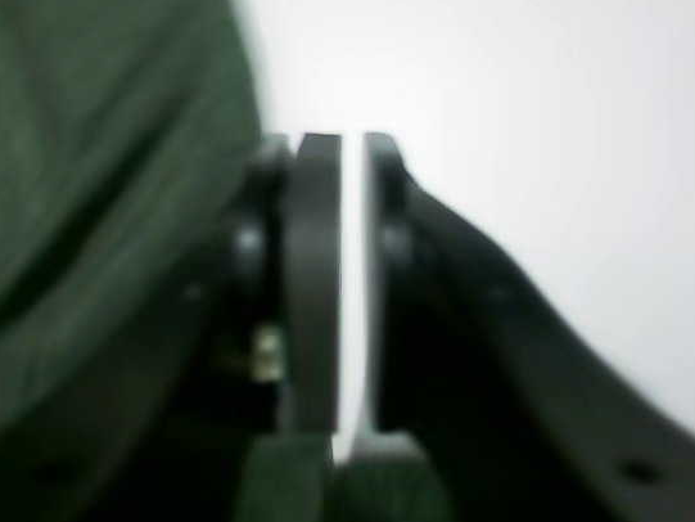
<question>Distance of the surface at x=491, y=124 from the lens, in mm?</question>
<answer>Maybe 197 millimeters.</answer>
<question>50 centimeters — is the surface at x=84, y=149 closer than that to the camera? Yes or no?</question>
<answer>yes</answer>
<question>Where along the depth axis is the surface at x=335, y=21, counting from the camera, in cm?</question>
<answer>20.4 centimeters.</answer>
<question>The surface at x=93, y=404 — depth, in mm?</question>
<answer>Looks like 68 millimeters.</answer>
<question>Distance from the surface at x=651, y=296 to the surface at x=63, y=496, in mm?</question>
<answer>Just about 170 millimeters.</answer>
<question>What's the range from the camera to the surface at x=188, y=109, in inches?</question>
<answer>About 7.7 inches from the camera.</answer>
